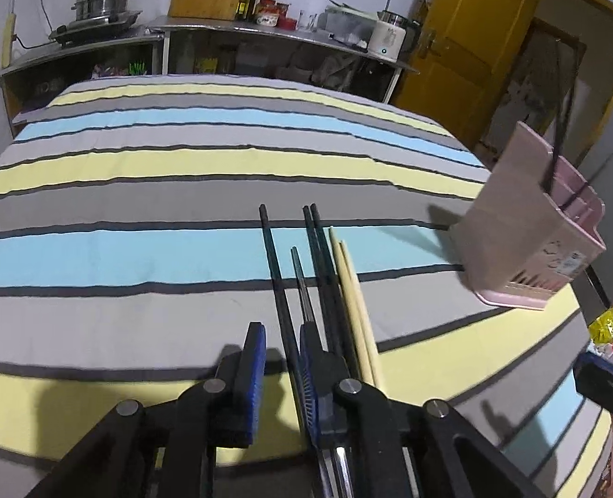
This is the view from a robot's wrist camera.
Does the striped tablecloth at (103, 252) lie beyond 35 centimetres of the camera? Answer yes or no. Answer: No.
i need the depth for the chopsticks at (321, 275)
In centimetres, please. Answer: Roughly 18.8 centimetres.
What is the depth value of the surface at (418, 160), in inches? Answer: Roughly 14.3 inches.
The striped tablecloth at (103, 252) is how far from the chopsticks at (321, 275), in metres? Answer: Roughly 0.146 metres.
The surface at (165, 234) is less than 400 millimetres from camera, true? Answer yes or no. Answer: Yes.
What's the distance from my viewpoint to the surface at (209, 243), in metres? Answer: Roughly 0.180 metres.
